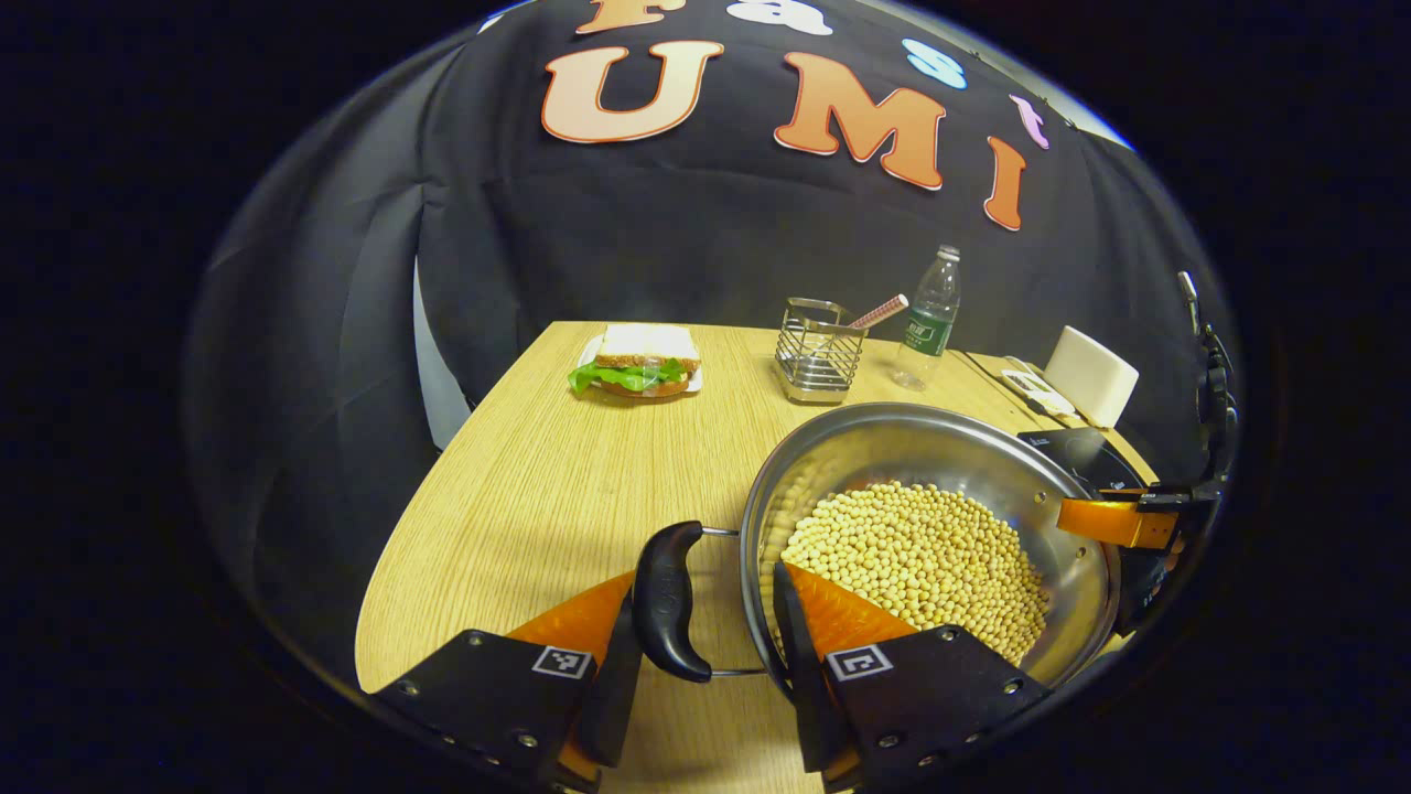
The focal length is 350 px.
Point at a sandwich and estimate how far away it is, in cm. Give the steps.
Location: (644, 365)
Edge pixels: (595, 357), (700, 364)
Size in pixels = sqrt((700 - 595)^2 + (364 - 357)^2) = 105 px
Physical size: about 10.5 cm
Depth = focal length * physical size / size in pixels = 350 * 10.5 / 105 = 35.0 cm
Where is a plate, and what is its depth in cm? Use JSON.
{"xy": [692, 389], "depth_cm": 36.9}
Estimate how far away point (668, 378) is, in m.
0.342
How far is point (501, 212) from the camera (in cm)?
50.3
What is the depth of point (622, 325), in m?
0.410
